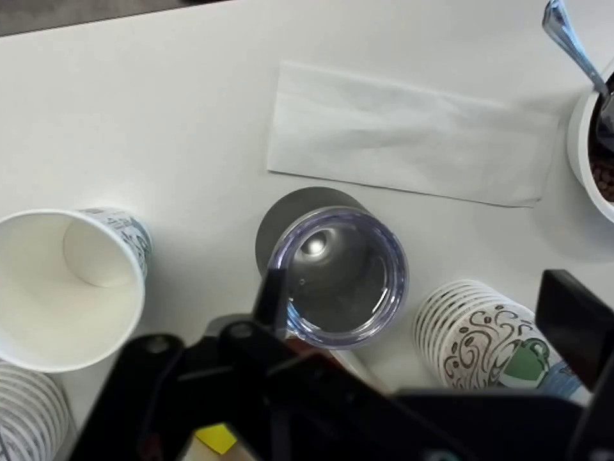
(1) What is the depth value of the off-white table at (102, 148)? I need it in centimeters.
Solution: 34.7
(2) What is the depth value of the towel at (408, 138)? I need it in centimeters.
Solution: 37.0
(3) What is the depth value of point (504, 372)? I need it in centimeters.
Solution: 29.5
